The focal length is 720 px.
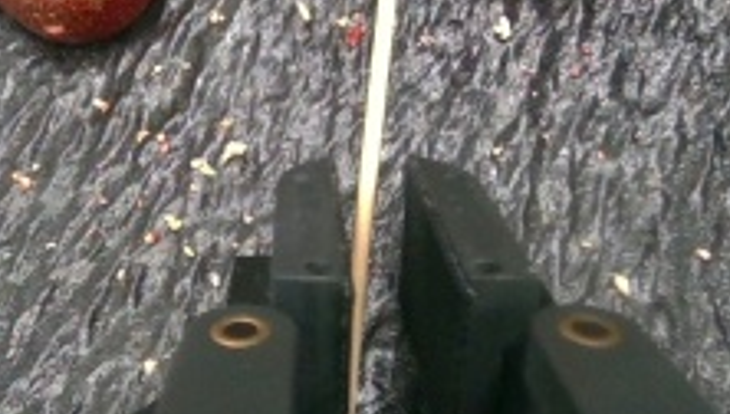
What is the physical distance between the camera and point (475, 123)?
0.400 ft

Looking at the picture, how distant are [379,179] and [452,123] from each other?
0.052 ft

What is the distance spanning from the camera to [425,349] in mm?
85

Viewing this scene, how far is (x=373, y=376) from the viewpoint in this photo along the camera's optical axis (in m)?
0.10

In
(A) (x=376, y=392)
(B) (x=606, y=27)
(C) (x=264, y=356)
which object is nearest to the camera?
(C) (x=264, y=356)

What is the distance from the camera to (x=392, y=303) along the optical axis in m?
0.10

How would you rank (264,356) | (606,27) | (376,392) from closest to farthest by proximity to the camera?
(264,356)
(376,392)
(606,27)

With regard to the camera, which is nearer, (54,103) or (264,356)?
(264,356)

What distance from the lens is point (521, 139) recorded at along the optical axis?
12.2 cm

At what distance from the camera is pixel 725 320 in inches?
4.34

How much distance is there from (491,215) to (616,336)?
2.2cm

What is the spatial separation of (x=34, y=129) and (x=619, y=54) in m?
0.10

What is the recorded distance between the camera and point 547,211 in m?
0.12

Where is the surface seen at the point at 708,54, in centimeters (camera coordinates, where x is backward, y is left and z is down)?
(-12.4, -5.7, -2.6)

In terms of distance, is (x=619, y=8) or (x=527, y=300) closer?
(x=527, y=300)

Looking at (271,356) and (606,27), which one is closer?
(271,356)

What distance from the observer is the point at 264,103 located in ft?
0.39

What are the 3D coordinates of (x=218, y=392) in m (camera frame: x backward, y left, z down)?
(-0.061, 0.013, 0.016)

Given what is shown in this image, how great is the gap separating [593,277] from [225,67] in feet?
0.23

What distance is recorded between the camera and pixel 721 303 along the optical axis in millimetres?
111

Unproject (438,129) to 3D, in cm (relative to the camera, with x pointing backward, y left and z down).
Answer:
(-12.1, -1.2, -1.3)

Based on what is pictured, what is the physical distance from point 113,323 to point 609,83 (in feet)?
0.29

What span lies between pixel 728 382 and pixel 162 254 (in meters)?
0.09
